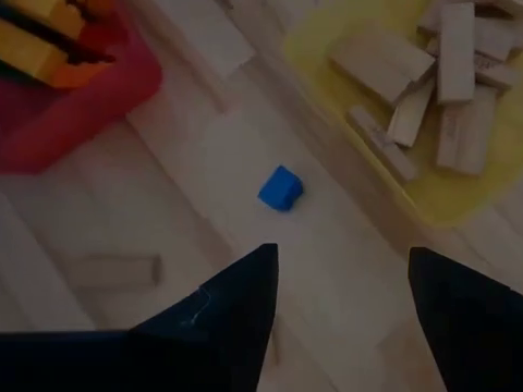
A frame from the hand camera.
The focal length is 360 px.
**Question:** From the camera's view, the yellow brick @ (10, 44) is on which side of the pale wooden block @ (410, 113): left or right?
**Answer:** left

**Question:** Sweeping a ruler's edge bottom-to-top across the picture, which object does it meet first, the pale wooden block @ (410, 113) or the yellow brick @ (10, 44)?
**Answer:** the pale wooden block

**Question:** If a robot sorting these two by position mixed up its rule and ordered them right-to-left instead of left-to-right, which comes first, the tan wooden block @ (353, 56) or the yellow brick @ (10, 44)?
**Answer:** the tan wooden block

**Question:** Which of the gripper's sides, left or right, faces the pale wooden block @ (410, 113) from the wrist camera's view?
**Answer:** right

